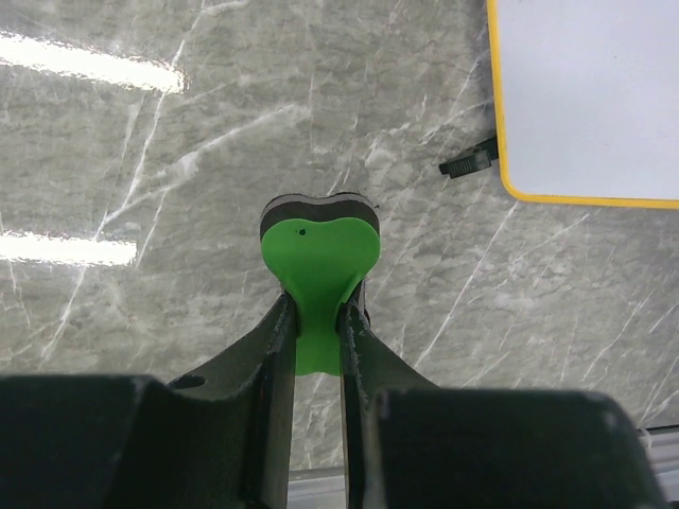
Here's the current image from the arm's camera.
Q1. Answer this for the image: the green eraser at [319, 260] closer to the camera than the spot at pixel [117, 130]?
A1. Yep

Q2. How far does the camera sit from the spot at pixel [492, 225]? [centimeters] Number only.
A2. 37.0

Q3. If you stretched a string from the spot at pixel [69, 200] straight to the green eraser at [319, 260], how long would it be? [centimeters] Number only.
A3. 21.4

